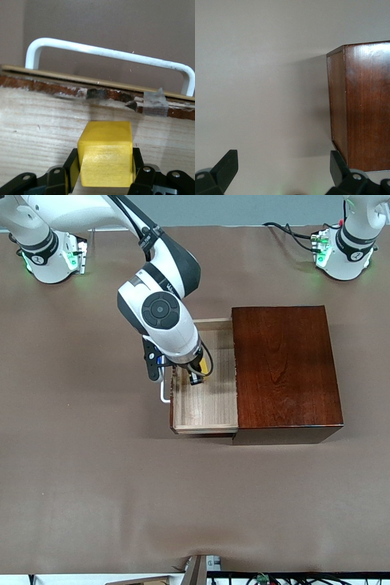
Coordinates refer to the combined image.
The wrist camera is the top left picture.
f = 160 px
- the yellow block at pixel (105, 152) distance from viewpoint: 14.2 centimeters.
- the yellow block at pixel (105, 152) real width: 5.0 centimeters.
